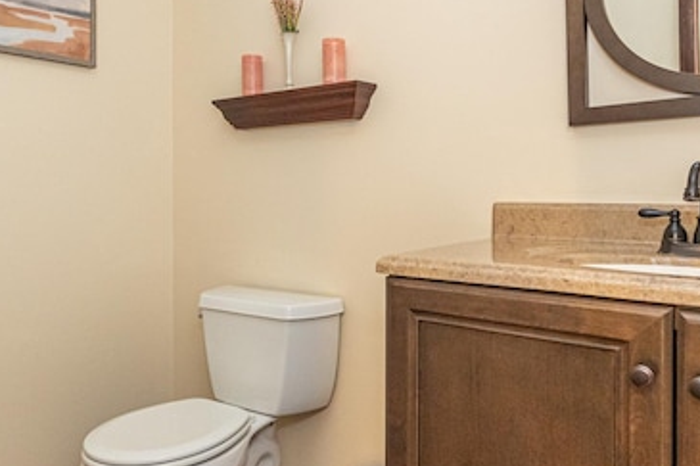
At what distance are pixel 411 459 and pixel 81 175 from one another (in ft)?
5.05

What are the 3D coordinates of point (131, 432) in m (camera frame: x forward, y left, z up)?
(1.55, 0.57, -0.52)

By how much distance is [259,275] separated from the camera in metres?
2.09

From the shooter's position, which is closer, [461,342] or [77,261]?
[461,342]

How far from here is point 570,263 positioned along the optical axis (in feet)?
3.71

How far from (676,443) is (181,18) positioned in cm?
217

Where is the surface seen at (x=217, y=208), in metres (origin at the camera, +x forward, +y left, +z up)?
(2.22, 0.50, 0.09)

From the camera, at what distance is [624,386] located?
3.00ft

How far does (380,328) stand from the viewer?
178 cm

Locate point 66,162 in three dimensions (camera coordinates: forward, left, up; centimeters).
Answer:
(202, 98, 24)

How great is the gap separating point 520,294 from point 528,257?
19 cm

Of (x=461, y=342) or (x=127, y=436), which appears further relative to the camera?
(x=127, y=436)

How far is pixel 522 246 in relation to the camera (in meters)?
1.40

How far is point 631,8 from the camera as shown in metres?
1.35

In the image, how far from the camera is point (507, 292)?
40.3 inches

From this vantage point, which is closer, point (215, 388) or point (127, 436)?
point (127, 436)

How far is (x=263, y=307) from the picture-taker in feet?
5.76

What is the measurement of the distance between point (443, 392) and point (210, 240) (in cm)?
137

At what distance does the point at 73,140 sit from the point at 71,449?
1.08 m

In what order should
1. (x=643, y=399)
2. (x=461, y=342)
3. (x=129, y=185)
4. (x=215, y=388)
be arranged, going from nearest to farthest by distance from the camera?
(x=643, y=399)
(x=461, y=342)
(x=215, y=388)
(x=129, y=185)

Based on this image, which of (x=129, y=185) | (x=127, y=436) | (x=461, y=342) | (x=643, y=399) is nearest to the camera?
(x=643, y=399)

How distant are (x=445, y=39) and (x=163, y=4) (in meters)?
1.27

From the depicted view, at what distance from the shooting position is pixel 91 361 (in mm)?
2109
